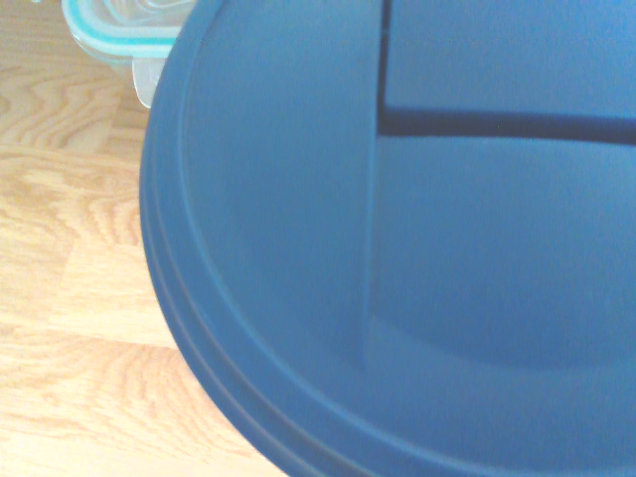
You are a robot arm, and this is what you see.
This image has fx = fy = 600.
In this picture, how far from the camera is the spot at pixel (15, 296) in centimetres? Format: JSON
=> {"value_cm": 31.5}
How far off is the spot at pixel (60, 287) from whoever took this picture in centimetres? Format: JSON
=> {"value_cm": 31.7}
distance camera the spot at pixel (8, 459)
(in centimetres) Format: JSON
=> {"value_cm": 28.9}
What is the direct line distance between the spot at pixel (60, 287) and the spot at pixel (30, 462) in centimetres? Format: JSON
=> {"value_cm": 8.5}
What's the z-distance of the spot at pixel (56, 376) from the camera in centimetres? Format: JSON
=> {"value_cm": 30.2}
